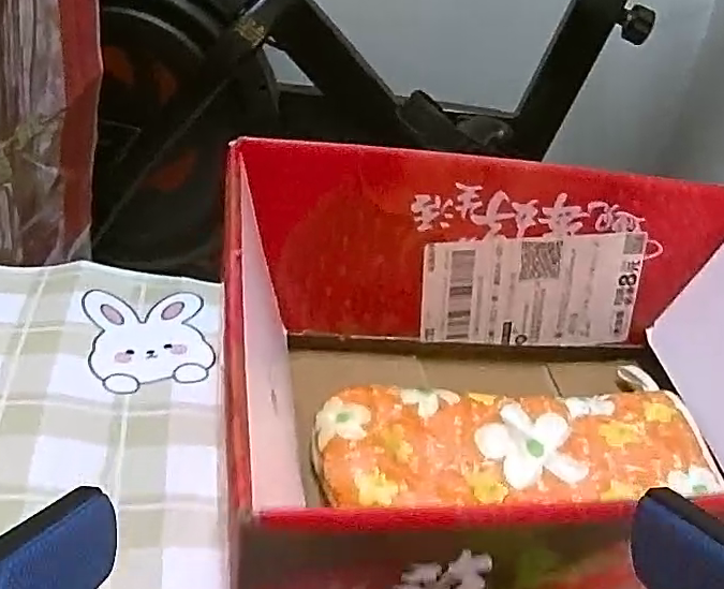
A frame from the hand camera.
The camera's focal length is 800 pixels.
Work out which of the spot at pixel x=616, y=574 and the spot at pixel x=337, y=130 is closer to the camera.
The nearer one is the spot at pixel x=616, y=574.
Work out which of the spot at pixel x=286, y=39 and the spot at pixel x=47, y=366 is closer to the camera.
The nearer one is the spot at pixel x=47, y=366.
Work out which of the spot at pixel x=147, y=495 and the spot at pixel x=187, y=122 is closer to the camera.
The nearer one is the spot at pixel x=147, y=495.
